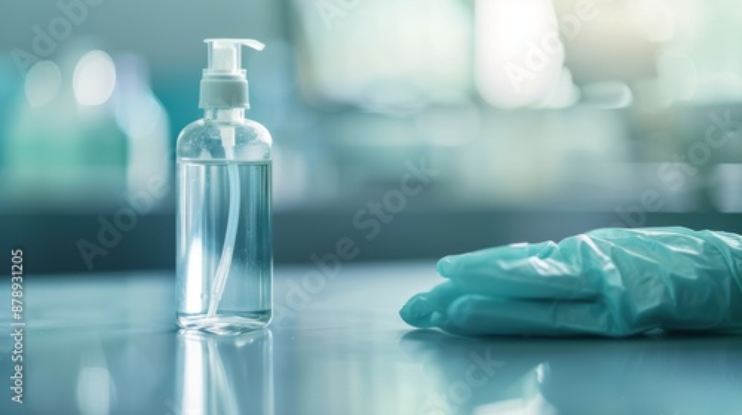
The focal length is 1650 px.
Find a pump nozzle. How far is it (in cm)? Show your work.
Position in the image: (226, 74)
Opposite edges: (218, 107), (233, 39)
Size in the image = √((233 − 218)² + (107 − 39)²) = 70 px
True size ≈ 3.8 cm
Depth = focal length × true size ÷ size in the image = 1650 × 3.8 ÷ 70 = 89.6 cm
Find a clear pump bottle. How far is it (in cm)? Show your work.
Position in the image: (224, 205)
Opposite edges: (224, 39), (224, 332)
Size in the image = 332 − 39 = 293 px
True size ≈ 16.3 cm
Depth = focal length × true size ÷ size in the image = 1650 × 16.3 ÷ 293 = 91.8 cm
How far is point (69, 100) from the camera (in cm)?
126.0
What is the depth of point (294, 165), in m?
1.35
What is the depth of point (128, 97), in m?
1.28
